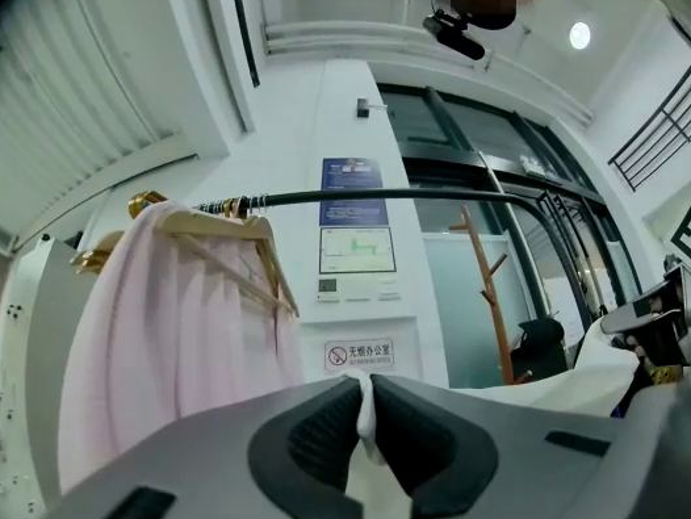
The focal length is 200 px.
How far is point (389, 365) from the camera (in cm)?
68.7
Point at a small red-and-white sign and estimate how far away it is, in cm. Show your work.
Location: (359, 356)
Edge pixels: (323, 356), (394, 354)
Size in pixels = sqrt((394 - 323)**2 + (356 - 354)**2) = 71 px
Real size ~ 25.8 cm
Distance from the camera = focal length * real size / size in pixels = 200 * 25.8 / 71 = 72.7 cm
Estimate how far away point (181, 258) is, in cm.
15.4
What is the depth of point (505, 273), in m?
1.26
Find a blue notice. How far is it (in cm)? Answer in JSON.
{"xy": [351, 212], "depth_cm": 85.4}
